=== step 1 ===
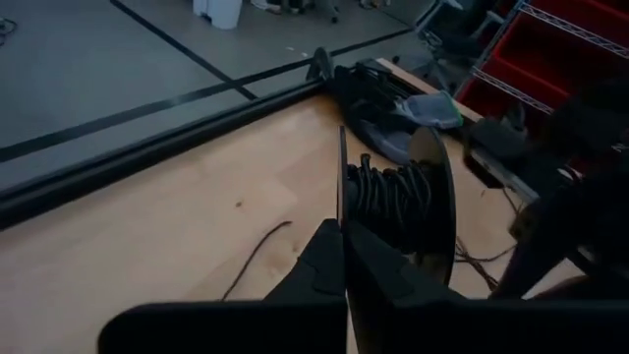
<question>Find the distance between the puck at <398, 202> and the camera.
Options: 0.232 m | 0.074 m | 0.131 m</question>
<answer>0.131 m</answer>
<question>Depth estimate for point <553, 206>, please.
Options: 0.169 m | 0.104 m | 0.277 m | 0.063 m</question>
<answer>0.169 m</answer>
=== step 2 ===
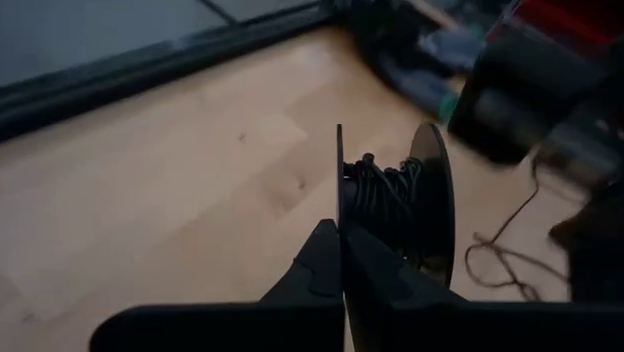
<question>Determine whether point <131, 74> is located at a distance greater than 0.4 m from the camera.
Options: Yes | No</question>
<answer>No</answer>
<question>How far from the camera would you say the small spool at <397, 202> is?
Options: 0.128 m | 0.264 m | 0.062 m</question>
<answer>0.128 m</answer>
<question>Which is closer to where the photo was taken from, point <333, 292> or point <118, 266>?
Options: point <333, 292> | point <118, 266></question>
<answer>point <333, 292></answer>
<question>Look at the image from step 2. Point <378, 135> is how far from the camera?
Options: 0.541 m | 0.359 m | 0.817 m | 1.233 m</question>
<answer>0.359 m</answer>
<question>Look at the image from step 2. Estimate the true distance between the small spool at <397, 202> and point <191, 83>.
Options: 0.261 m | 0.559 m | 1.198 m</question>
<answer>0.261 m</answer>
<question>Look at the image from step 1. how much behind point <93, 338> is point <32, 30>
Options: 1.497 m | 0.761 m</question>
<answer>1.497 m</answer>
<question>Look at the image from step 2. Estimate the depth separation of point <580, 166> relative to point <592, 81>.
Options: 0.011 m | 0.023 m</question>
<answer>0.023 m</answer>
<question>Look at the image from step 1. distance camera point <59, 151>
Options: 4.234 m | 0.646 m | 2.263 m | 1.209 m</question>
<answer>1.209 m</answer>
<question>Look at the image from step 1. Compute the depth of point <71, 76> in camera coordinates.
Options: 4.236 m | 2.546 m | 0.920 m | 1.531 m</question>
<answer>1.531 m</answer>
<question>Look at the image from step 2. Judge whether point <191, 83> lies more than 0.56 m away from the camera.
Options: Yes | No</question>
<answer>No</answer>
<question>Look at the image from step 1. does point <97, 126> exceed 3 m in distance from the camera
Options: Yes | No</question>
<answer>No</answer>
